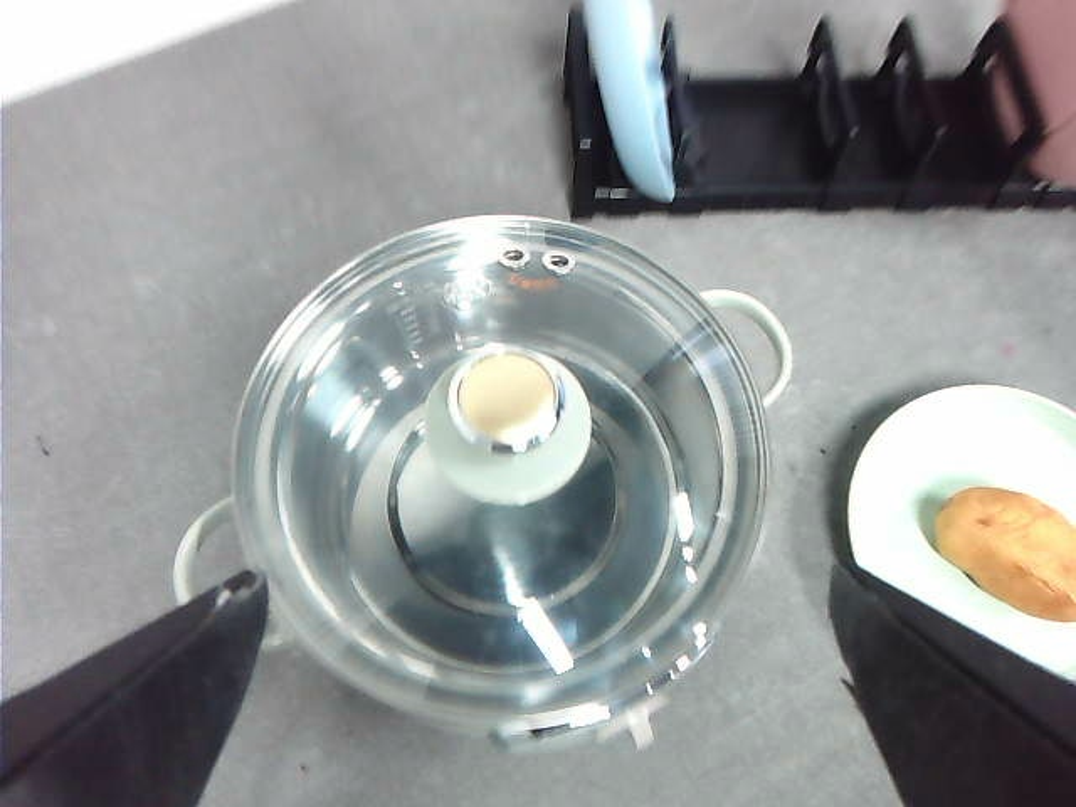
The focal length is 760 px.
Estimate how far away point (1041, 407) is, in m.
0.51
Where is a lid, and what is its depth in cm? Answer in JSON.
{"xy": [501, 454], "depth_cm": 30.5}
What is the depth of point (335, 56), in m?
0.62
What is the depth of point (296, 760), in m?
0.10
